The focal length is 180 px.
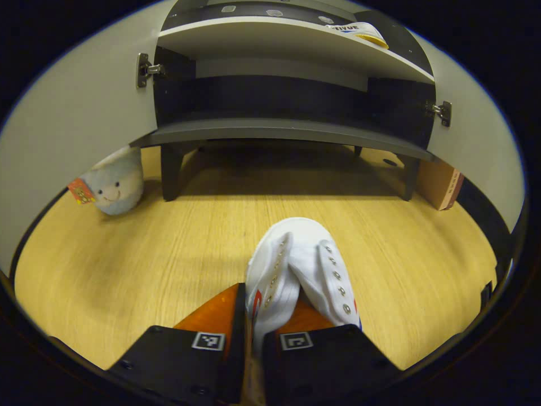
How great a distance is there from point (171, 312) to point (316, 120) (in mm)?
363

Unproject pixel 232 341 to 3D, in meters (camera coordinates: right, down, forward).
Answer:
(-0.016, 0.074, 0.060)

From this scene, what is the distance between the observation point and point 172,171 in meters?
0.250

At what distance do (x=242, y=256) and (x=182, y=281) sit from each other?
0.246ft

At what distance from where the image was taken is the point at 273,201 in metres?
0.278

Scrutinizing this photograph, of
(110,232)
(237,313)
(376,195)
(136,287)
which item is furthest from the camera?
(376,195)

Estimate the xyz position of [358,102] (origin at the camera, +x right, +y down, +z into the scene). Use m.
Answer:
(0.264, -0.331, 0.405)

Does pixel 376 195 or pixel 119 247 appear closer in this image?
pixel 119 247

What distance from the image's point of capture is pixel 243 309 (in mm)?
95

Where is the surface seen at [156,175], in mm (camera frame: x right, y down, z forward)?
(-240, -68, 326)

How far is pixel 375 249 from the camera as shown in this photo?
21.0 centimetres

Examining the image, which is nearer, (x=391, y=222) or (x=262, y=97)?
(x=391, y=222)

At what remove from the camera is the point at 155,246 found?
191 millimetres

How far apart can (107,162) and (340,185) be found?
393 millimetres

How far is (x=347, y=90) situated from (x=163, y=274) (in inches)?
23.93

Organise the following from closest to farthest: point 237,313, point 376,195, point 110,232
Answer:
point 237,313 → point 110,232 → point 376,195

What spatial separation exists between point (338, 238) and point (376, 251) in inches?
2.40

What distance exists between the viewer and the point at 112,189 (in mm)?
190

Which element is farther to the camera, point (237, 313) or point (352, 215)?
point (352, 215)

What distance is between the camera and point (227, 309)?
93 millimetres

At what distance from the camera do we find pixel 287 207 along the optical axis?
10.57 inches

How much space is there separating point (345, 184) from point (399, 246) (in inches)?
6.87

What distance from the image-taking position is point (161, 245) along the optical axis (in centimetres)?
19.4
